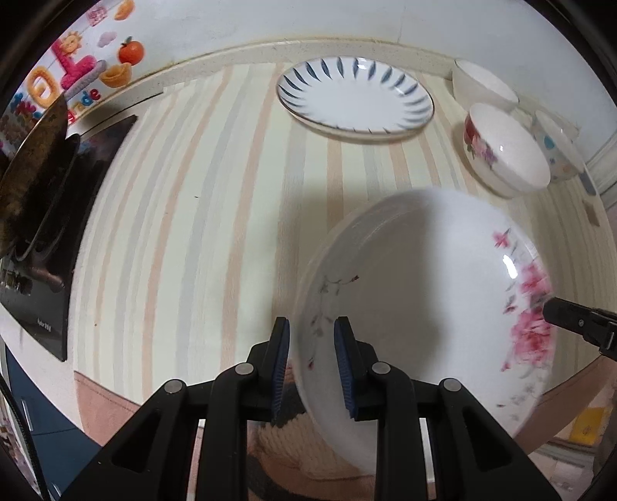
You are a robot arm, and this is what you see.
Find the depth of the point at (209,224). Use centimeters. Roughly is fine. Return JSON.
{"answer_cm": 19}
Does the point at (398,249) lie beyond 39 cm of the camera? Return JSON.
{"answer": false}
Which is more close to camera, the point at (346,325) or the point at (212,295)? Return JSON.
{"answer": "point at (346,325)"}
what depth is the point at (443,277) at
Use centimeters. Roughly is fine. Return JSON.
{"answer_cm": 17}
